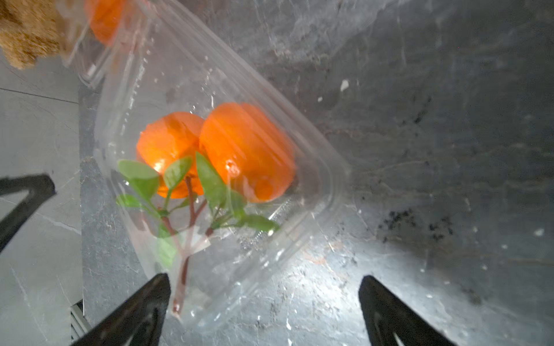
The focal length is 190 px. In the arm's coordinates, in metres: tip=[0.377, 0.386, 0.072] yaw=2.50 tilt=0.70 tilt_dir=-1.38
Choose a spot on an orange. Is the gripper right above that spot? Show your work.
Orange: pixel (168, 141)
Where the gripper would land: (307, 247)
Error right in the picture ≈ -0.078 m
Error up in the picture ≈ 0.069 m
Picture right, in the arm's axes = (cos(yaw), sin(yaw)) = (cos(2.50), sin(2.50)) = (-0.801, 0.598)
Picture up, in the arm's axes = (-sin(yaw), cos(yaw)) = (-0.598, -0.801)
Move = error right * picture right + error up * picture up = -0.078 * (-0.801, 0.598) + 0.069 * (-0.598, -0.801) = (0.021, -0.102) m
New position = tip + move = (0.377, 0.386) + (0.021, -0.102) = (0.398, 0.284) m
Length of the move = sqrt(0.021^2 + (-0.102)^2) = 0.104 m
Lined up (within 0.02 m)? 0.104 >= 0.02, so no
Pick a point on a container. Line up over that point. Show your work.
Container: pixel (245, 244)
Where the gripper would land: (307, 247)
Error right in the picture ≈ -0.056 m
Error up in the picture ≈ -0.010 m
Picture right, in the arm's axes = (cos(yaw), sin(yaw)) = (cos(2.50), sin(2.50)) = (-0.801, 0.598)
Picture up, in the arm's axes = (-sin(yaw), cos(yaw)) = (-0.598, -0.801)
Move = error right * picture right + error up * picture up = -0.056 * (-0.801, 0.598) + (-0.010) * (-0.598, -0.801) = (0.051, -0.025) m
New position = tip + move = (0.377, 0.386) + (0.051, -0.025) = (0.428, 0.361) m
Length of the move = sqrt(0.051^2 + (-0.025)^2) = 0.057 m
Lined up to begin with (within 0.02 m)? 0.057 >= 0.02, so no
